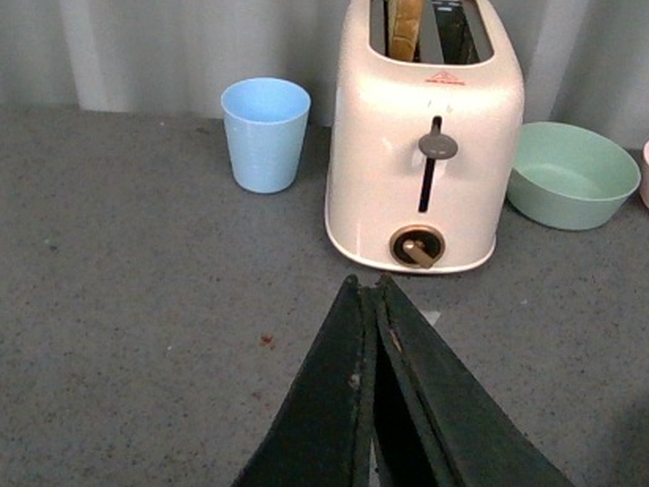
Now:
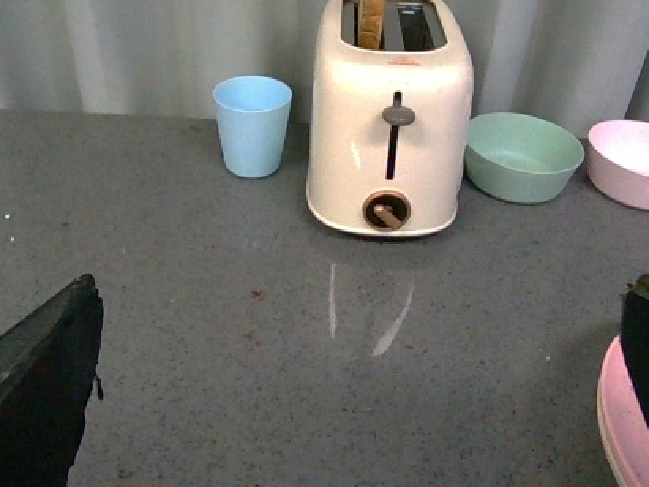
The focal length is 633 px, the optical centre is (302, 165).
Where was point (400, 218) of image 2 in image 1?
[432, 255]
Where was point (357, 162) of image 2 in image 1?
[386, 191]
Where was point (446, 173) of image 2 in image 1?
[486, 206]
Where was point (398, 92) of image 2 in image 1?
[438, 117]
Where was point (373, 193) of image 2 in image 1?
[403, 227]
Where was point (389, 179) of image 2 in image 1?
[422, 212]
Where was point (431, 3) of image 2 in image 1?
[473, 0]
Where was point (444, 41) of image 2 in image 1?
[490, 52]
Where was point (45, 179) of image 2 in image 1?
[33, 190]
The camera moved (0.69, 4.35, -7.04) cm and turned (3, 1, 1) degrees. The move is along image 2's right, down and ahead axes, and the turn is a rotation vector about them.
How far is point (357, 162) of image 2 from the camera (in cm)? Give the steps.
Same point in image 1: (386, 191)
Lens distortion: small
With the camera's turn undone = (386, 191) rotated by (-3, -1, -1) degrees = (376, 223)
Disparity in y = 223 − 162 = 61 px
Pixels from centre = 223 − 165 = 58 px
Depth = (focal length × move down − pixels from centre × move ahead) ÷ disparity = (633 × 4.35 − 58 × (-7.04)) ÷ 61 = (2753.55 − (-408.32)) ÷ 61 = 3161.87 ÷ 61 = 51.8 cm
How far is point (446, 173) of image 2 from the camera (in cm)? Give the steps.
Same point in image 1: (486, 206)
Lens distortion: small
With the camera's turn undone = (486, 206) rotated by (-3, -1, -1) degrees = (476, 236)
Disparity in y = 236 − 173 = 63 px
Pixels from centre = 236 − 165 = 71 px
Depth = (focal length × move down − pixels from centre × move ahead) ÷ disparity = (633 × 4.35 − 71 × (-7.04)) ÷ 63 = (2753.55 − (-499.84)) ÷ 63 = 3253.39 ÷ 63 = 51.6 cm
